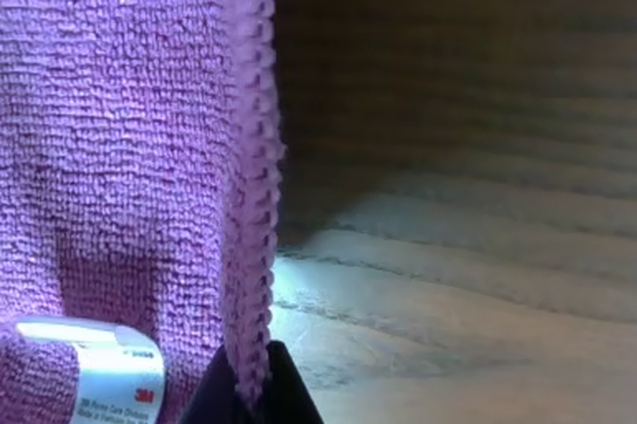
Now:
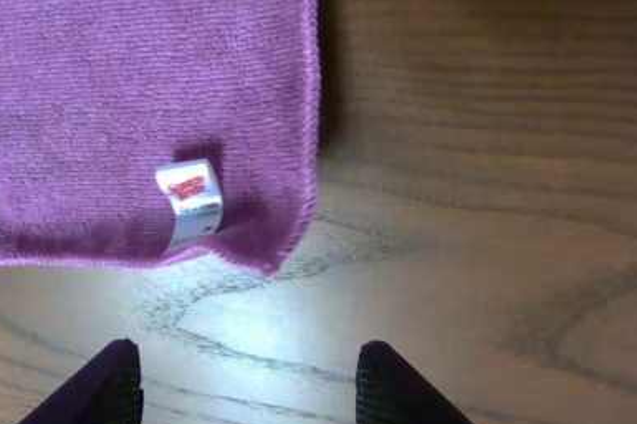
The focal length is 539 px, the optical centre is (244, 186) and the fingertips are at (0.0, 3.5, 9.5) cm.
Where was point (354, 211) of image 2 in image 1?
[397, 310]
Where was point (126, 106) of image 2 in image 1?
out of view
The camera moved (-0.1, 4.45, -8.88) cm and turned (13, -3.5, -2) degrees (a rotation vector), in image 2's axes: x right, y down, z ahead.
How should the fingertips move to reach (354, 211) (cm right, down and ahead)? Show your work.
In image 1: (397, 310)
Lens distortion: small
Corrected for the turn = (397, 310) rotated by (-13, 3.5, 2) degrees = (441, 459)
Disparity in y = 459 - 211 = 248 px
Pixels from centre = 459 - 186 = 273 px
Depth = (focal length × move down - pixels from centre × move ahead) / disparity = (539 × 4.45 - 273 × (-8.88)) / 248 = (2398.55 - (-2424.24)) / 248 = 4822.79 / 248 = 19.4 cm
Right of the camera = (x - centre x) × depth / focal length = (354 - 244) × 19.4 / 539 = 4.0 cm
Down from the camera = (y - centre y) × depth / focal length = (211 - 186) × 19.4 / 539 = 0.9 cm
Offset = (right, down, depth) - fingertips = (4.0, 0.9, 19.4) - (0.0, 3.5, 9.5) = (4.0, -2.6, 9.9) cm
Is that point where the fingertips would close? no
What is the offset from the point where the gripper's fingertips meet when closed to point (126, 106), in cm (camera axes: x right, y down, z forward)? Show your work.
In image 1: out of view, so can't triangulate
Estimated depth ≈ 20.0 cm
Right of the camera = (x - centre x) × depth / focal length = (126 - 244) × 20.0 / 539 = -4.4 cm
Down from the camera = (y - centre y) × depth / focal length = (106 - 186) × 20.0 / 539 = -3.0 cm
Offset = (right, down, depth) - fingertips = (-4.4, -3.0, 20.0) - (0.0, 3.5, 9.5) = (-4.4, -6.5, 10.5) cm
Is that point where the fingertips would close? no
